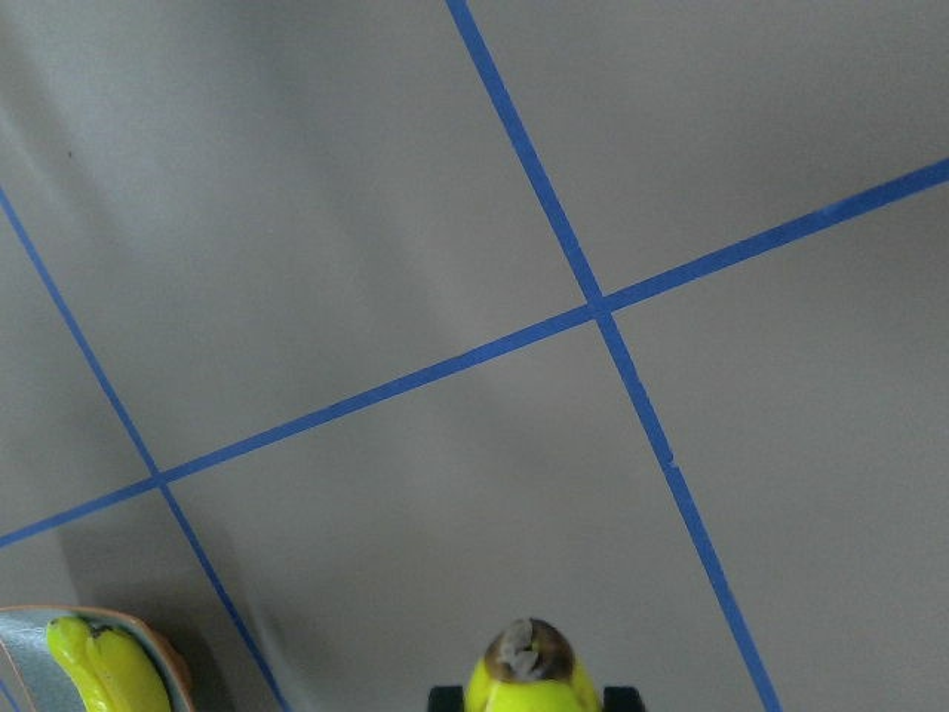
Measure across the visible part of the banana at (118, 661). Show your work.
True size ≈ 6.1 cm
Endpoints: (78, 687), (142, 647)
Size in pixels = √((142 - 78)² + (687 - 647)²) = 75 px
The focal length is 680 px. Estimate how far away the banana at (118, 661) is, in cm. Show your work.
Depth = focal length · true size / size in pixels = 680 · 6.1 / 75 = 55.3 cm
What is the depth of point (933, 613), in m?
0.377
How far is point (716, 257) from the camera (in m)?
0.363
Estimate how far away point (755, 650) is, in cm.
42.2
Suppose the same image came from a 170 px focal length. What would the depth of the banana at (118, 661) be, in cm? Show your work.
Depth = focal length · true size / size in pixels = 170 · 6.1 / 75 = 13.8 cm
